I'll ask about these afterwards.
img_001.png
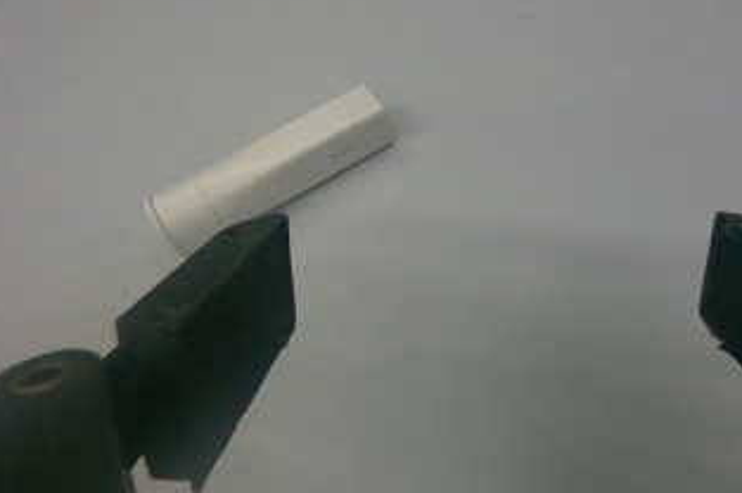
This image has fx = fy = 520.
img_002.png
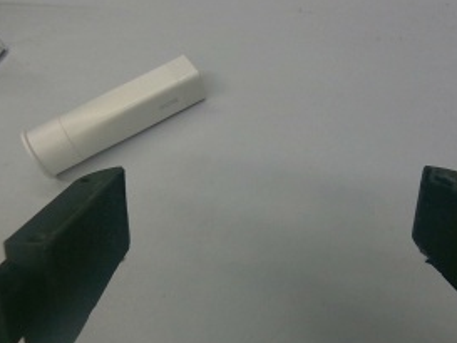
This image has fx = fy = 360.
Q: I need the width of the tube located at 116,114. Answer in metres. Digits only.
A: 0.023
